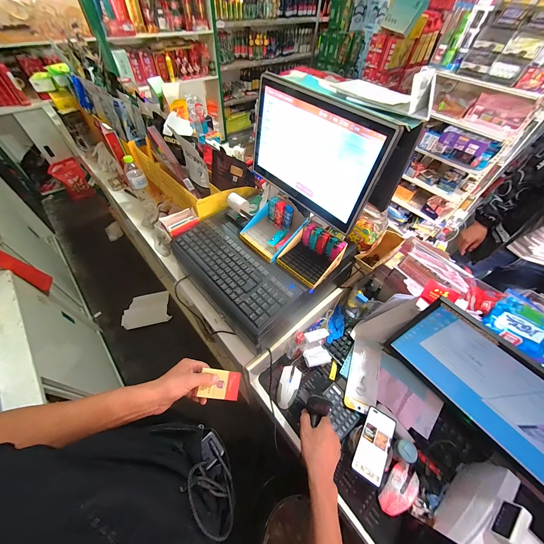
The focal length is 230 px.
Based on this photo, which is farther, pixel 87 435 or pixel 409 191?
pixel 409 191

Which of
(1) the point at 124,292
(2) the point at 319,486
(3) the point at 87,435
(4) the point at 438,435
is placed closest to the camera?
(3) the point at 87,435

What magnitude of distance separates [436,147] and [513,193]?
0.978 m

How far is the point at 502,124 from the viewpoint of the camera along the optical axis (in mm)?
1506

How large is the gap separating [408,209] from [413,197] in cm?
13.1

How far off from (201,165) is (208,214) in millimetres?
143

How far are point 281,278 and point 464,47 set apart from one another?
1965 millimetres

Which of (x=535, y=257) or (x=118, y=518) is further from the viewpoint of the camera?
(x=535, y=257)

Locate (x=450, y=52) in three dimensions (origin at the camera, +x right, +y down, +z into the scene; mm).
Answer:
(1118, -1376, 1431)

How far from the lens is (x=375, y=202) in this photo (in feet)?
2.011

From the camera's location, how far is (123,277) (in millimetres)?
1943

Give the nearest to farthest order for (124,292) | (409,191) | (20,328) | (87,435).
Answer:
(87,435), (20,328), (124,292), (409,191)

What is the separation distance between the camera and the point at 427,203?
77.47 inches

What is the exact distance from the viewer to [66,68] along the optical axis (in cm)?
119.6

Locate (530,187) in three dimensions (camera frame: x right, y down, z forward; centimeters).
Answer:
(106.1, -34.6, 93.7)

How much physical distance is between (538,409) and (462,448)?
0.292 meters

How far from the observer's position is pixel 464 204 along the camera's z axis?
2.078 meters

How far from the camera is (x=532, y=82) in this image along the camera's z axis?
1.245 m

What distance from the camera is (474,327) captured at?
44.0cm

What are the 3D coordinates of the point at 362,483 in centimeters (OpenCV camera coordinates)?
(23.9, 55.7, 60.3)

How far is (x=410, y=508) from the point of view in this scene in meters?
0.571

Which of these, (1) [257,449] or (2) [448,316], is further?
(1) [257,449]

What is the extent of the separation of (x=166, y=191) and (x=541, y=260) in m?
1.634
